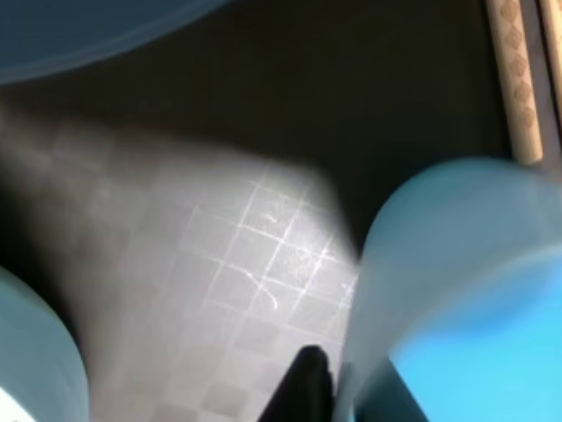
Q1. If I'm looking through this camera, how far away is pixel (141, 136) in centimeters? Roughly is fine.
A1. 14

Q2. If I'm looking through this camera, how far away is pixel (70, 50) in centimeters? Roughly is fine.
A2. 9

Q3. If I'm looking through this camera, how far away is pixel (186, 351) in centimeters? Roughly is fine.
A3. 16

Q4. If I'm looking through this camera, how far away is pixel (452, 151) in centimeters? Roughly is fine.
A4. 14

Q5. If I'm looking through this camera, how far away is pixel (2, 311) in centimeters? Roughly is fine.
A5. 12

Q6. If I'm looking through this camera, how far away is pixel (249, 246) in centimeters? Roughly is fine.
A6. 15

Q7. Depth to pixel (91, 68), please. In centimeters, please. Roughly is fine.
A7. 13

Q8. What is the Euclidean distance between pixel (70, 50) and pixel (249, 246) in centimeters? Roughly is fine.
A8. 7

